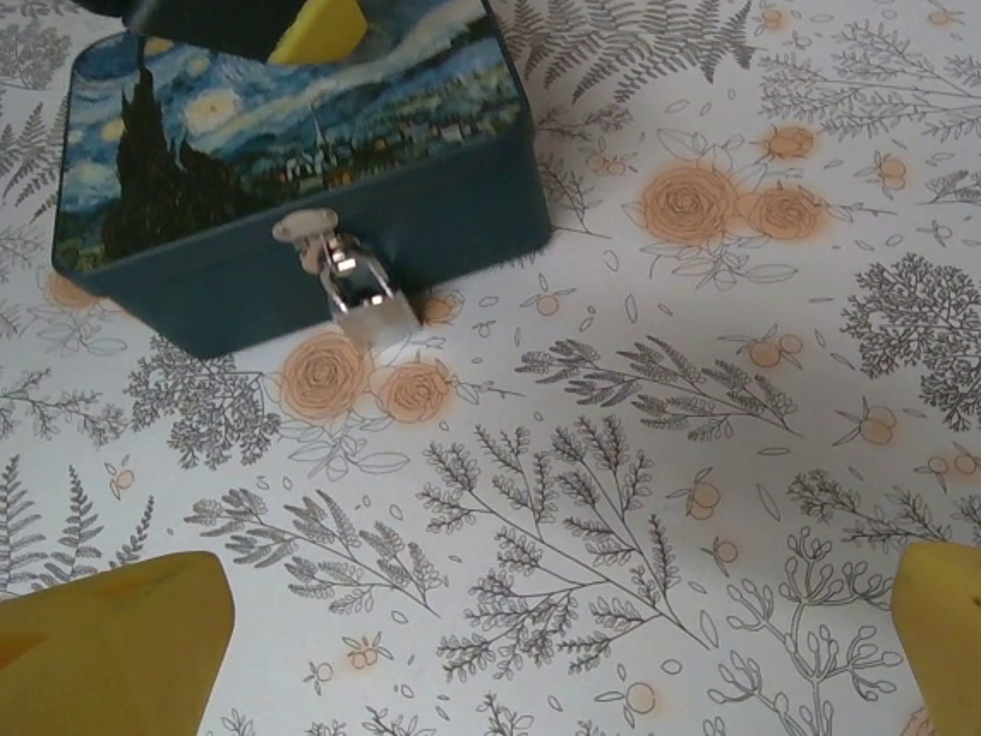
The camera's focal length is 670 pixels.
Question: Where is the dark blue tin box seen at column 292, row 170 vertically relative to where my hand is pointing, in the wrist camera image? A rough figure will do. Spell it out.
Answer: Up by two centimetres

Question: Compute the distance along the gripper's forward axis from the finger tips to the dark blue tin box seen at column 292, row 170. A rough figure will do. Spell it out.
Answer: Sixteen centimetres

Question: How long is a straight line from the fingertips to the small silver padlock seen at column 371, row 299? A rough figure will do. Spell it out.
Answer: Nineteen centimetres

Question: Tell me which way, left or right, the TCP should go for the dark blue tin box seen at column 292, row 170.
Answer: Left

